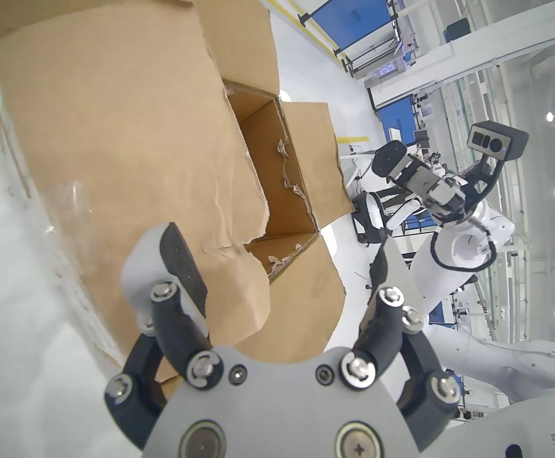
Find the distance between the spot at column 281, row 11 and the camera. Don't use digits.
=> Seven feet.
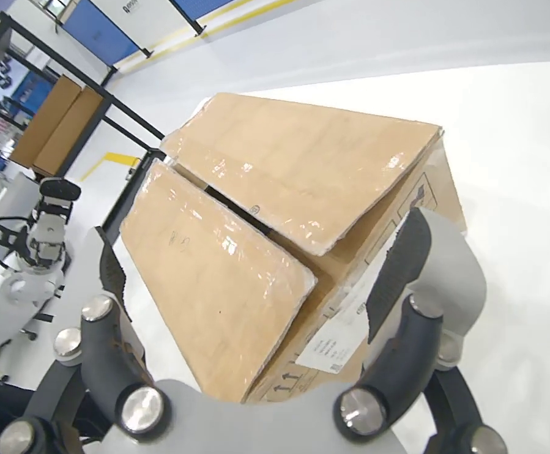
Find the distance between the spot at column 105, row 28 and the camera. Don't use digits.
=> Eleven feet.
